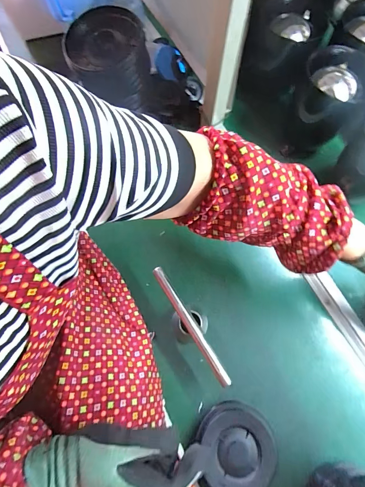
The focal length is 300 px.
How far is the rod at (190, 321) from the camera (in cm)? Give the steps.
Endpoints: (156, 267), (227, 386)
Real size ≈ 21.7 cm
Size in pixels = √((227 − 156)² + (386 − 267)²) = 139 px
Depth = focal length × real size ÷ size in pixels = 300 × 21.7 ÷ 139 = 46.8 cm
